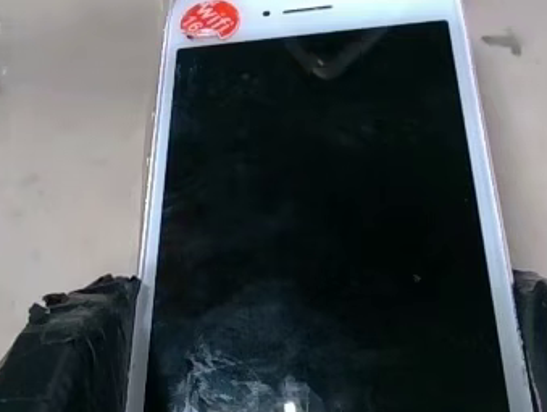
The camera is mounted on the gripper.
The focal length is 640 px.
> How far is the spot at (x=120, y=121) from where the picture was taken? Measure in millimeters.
about 134 millimeters
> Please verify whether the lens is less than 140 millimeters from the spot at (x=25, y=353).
yes
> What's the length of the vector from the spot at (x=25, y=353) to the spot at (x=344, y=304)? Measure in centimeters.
about 4.6 centimeters
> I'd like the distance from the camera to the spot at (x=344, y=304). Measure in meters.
about 0.096 meters
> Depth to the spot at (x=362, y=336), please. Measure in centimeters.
about 9.3 centimeters
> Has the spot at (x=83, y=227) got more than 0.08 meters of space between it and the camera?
yes
